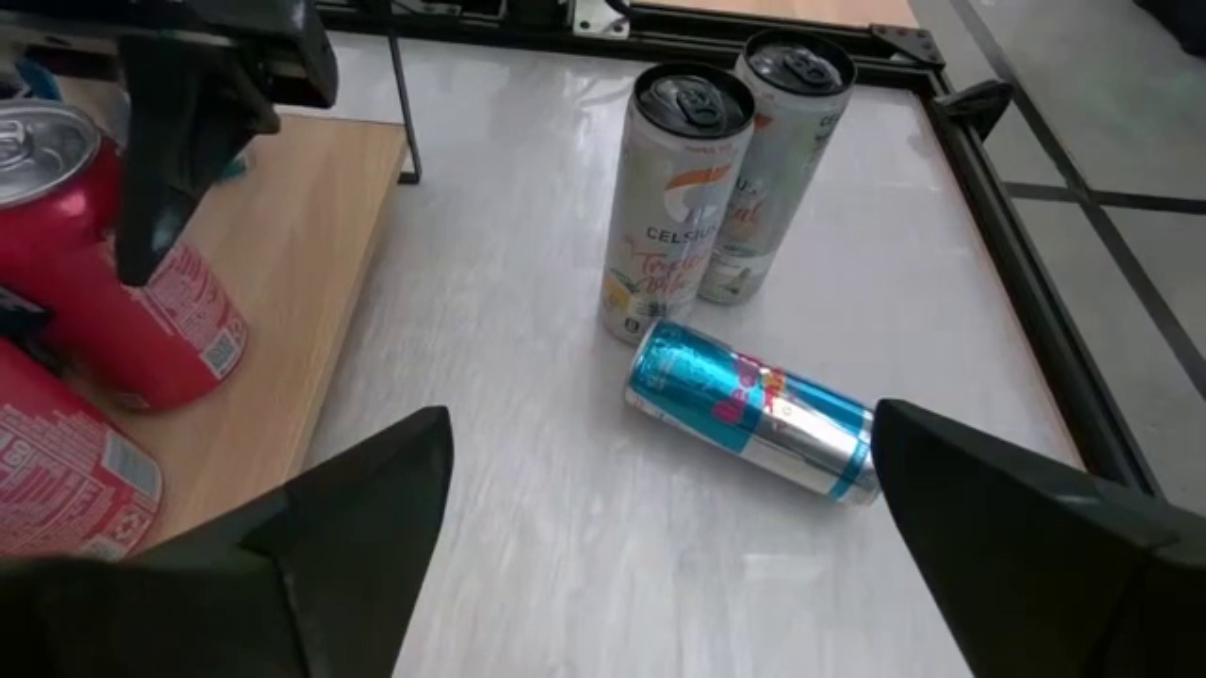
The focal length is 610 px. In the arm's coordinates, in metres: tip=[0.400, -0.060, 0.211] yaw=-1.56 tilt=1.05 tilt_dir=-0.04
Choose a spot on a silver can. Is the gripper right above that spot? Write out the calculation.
Silver can: pixel (794, 66)
Where the gripper would land: (580, 676)
Offset right in the picture: about 0.083 m
Offset up in the picture: about 0.227 m
Picture right, in the arm's axes = (cos(yaw), sin(yaw)) = (cos(-1.56), sin(-1.56)) = (0.011, -1.000)
Picture up, in the arm's axes = (-sin(yaw), cos(yaw)) = (1.000, 0.011)
Move = offset right * picture right + offset up * picture up = 0.083 * (0.011, -1.000) + 0.227 * (1.000, 0.011) = (0.228, -0.081) m
Goal = tip + move = (0.400, -0.060) + (0.228, -0.081) = (0.628, -0.141) m
Distance to move = sqrt(0.228^2 + (-0.081)^2) = 0.242 m
Lined up (within 0.02 m)? 0.242 >= 0.02, so no
